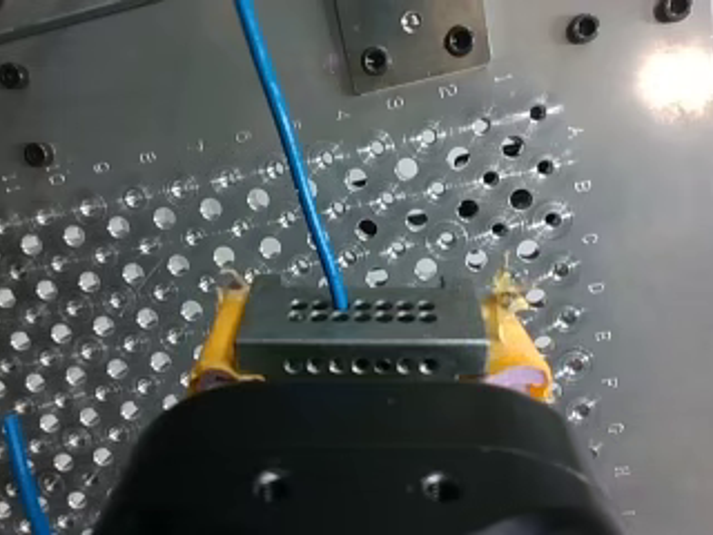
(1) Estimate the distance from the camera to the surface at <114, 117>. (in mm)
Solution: 265 mm.
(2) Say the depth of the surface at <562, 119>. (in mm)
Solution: 245 mm.
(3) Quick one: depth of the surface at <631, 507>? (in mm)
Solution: 279 mm.
